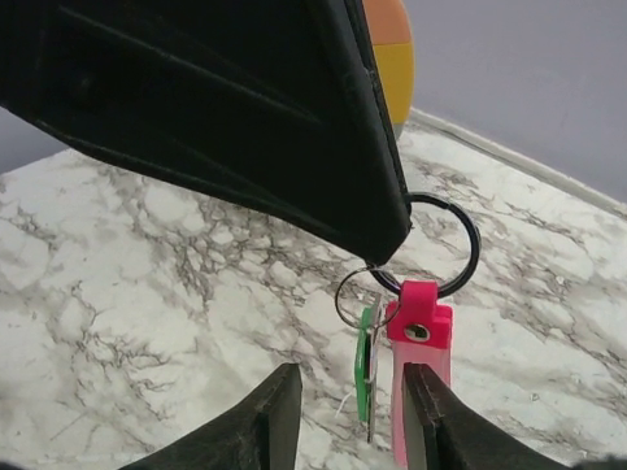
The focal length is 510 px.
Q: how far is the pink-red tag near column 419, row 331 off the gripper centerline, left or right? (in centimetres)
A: 1.9 to the right
